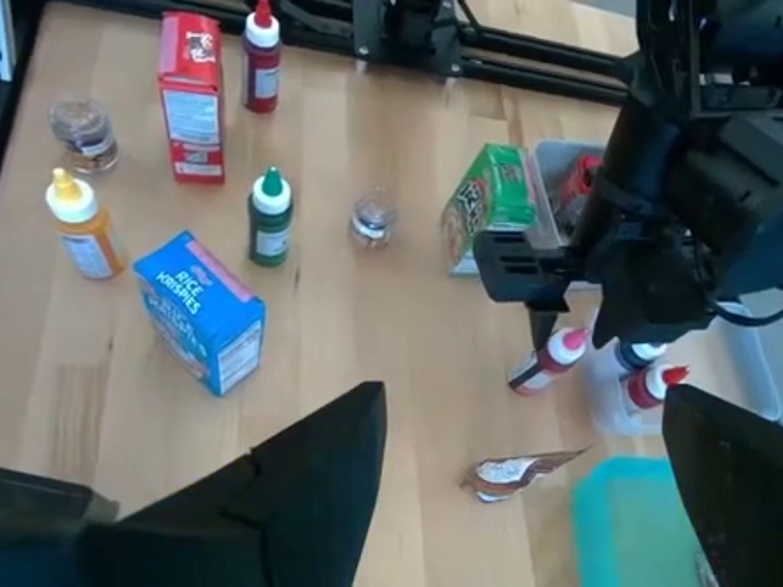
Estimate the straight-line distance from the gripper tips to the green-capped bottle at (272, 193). Approximately 37.5 centimeters
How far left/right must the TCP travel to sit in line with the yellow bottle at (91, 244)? Left by 29.1 centimeters
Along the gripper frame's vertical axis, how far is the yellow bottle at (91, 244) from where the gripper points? Down by 4.2 centimeters
